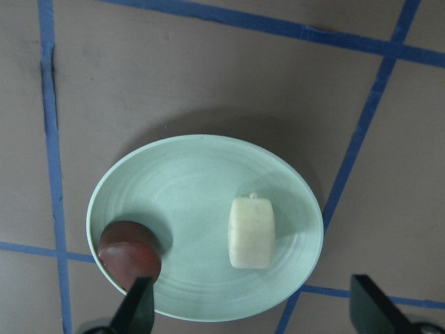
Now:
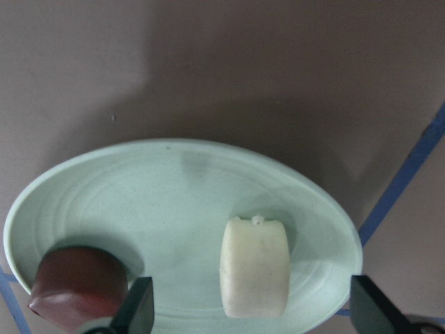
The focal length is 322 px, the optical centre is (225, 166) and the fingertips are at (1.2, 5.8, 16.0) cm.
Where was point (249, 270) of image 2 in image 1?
[248, 224]
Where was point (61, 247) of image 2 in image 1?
[117, 221]
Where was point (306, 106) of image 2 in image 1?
[280, 120]
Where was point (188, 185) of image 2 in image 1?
[208, 173]
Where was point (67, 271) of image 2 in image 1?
[124, 233]
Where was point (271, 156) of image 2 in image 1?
[262, 147]
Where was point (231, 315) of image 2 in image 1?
[235, 262]
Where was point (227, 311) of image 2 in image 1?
[232, 258]
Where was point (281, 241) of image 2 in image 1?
[268, 207]
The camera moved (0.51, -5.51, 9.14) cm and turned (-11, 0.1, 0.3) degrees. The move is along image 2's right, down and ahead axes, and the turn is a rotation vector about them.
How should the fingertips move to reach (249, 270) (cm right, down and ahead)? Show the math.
In image 1: (248, 224)
Lens distortion: small
Without the rotation = (248, 224) rotated by (11, -0.1, -0.3) degrees = (247, 161)
Disparity in y = 161 − 270 = -109 px
Pixels from centre = 161 − 166 = -5 px
Depth = (focal length × move down − pixels from centre × move ahead) ÷ disparity = (322 × (-5.51) − (-5) × 9.14) ÷ (-109) = (-1774.22 − (-45.7)) ÷ (-109) = -1728.52 ÷ (-109) = 15.9 cm
Right of the camera = (x − centre x) × depth ÷ focal length = (249 − 225) × 15.9 ÷ 322 = 1.2 cm
Down from the camera = (y − centre y) × depth ÷ focal length = (270 − 166) × 15.9 ÷ 322 = 5.1 cm
From the fingertips = (right, down, depth) − fingertips = (1.2, 5.1, 15.9) − (1.2, 5.8, 16.0) = (0.0, -0.7, -0.1) cm
Is that point where the fingertips would close? yes
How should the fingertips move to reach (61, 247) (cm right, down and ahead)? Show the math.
In image 1: (117, 221)
Lens distortion: small
Without the rotation = (117, 221) rotated by (11, -0.1, -0.3) degrees = (118, 159)
Disparity in y = 159 − 247 = -88 px
Pixels from centre = 159 − 166 = -7 px
Depth = (focal length × move down − pixels from centre × move ahead) ÷ disparity = (322 × (-5.51) − (-7) × 9.14) ÷ (-88) = (-1774.22 − (-63.98)) ÷ (-88) = -1710.24 ÷ (-88) = 19.4 cm
Right of the camera = (x − centre x) × depth ÷ focal length = (61 − 225) × 19.4 ÷ 322 = -9.9 cm
Down from the camera = (y − centre y) × depth ÷ focal length = (247 − 166) × 19.4 ÷ 322 = 4.9 cm
From the fingertips = (right, down, depth) − fingertips = (-9.9, 4.9, 19.4) − (1.2, 5.8, 16.0) = (-11.1, -0.9, 3.4) cm
Is that point where the fingertips would close? no
